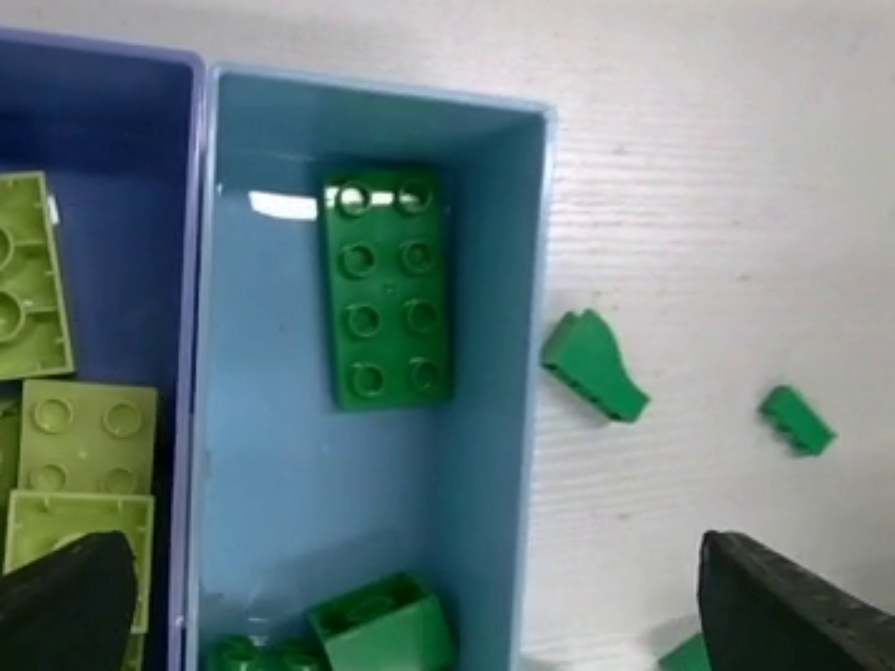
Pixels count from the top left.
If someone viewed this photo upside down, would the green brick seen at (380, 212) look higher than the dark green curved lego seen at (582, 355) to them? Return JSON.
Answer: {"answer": "no"}
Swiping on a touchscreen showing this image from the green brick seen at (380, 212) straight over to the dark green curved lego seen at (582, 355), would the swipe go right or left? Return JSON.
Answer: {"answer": "right"}
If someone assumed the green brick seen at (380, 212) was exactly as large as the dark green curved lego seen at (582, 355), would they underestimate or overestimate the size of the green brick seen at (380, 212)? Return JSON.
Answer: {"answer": "underestimate"}
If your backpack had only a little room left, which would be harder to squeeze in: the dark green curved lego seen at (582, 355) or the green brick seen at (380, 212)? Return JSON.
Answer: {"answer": "the green brick"}
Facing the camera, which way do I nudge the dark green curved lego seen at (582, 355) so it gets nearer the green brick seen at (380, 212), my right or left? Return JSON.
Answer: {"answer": "right"}
